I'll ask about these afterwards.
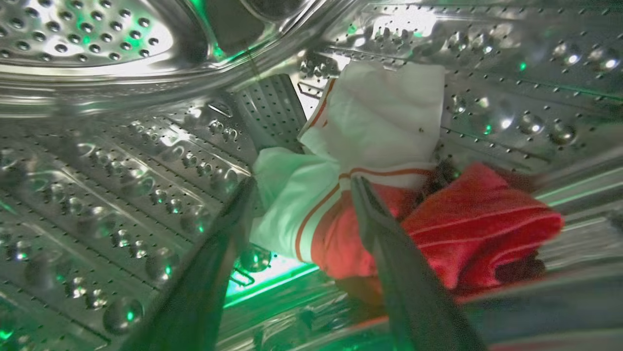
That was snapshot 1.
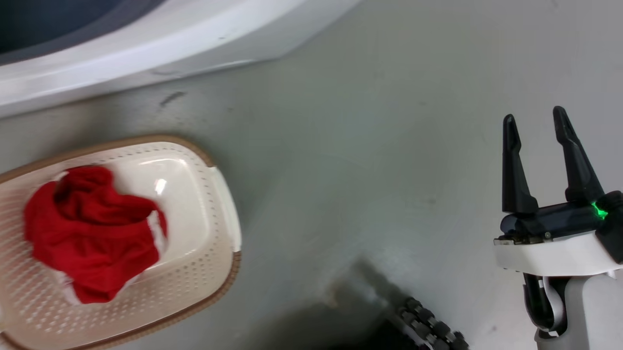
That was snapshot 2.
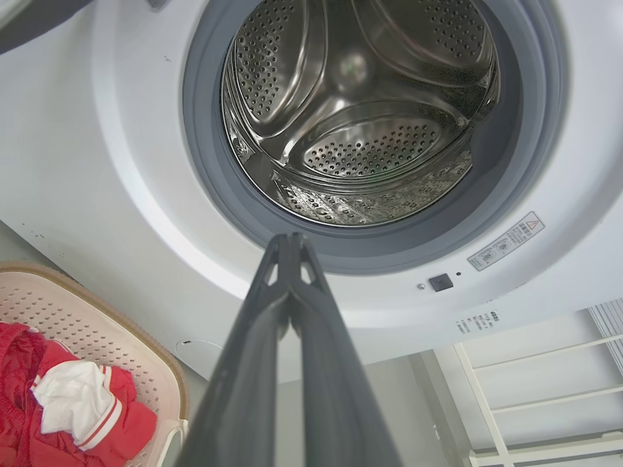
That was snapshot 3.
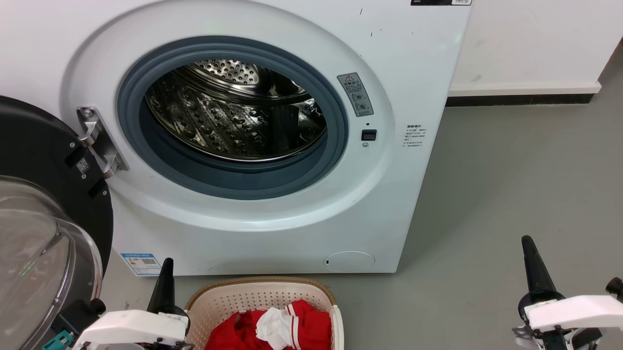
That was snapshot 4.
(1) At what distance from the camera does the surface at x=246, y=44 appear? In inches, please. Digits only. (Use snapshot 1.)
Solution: 11.2
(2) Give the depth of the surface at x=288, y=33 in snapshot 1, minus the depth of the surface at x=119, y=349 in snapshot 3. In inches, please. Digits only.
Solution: -5.0
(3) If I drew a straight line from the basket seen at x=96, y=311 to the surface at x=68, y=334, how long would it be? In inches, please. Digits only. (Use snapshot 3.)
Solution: 2.7
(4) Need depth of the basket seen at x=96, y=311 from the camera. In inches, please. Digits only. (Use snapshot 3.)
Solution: 14.7
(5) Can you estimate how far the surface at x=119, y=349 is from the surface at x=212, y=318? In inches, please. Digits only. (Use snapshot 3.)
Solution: 4.9
